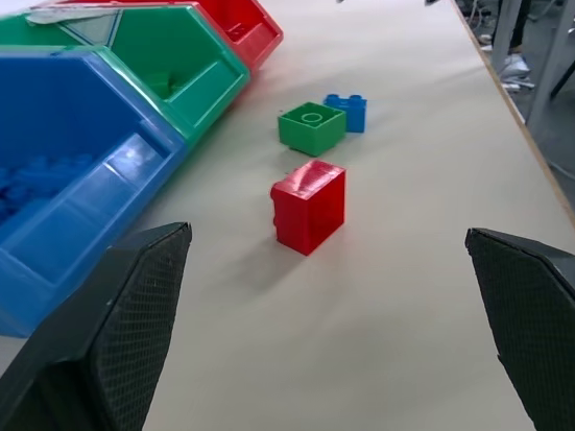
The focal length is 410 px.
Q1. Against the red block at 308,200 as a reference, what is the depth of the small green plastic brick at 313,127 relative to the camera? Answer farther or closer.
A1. Farther

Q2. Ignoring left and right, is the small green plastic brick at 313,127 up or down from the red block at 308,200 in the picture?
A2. Up

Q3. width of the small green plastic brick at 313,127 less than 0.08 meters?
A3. Yes

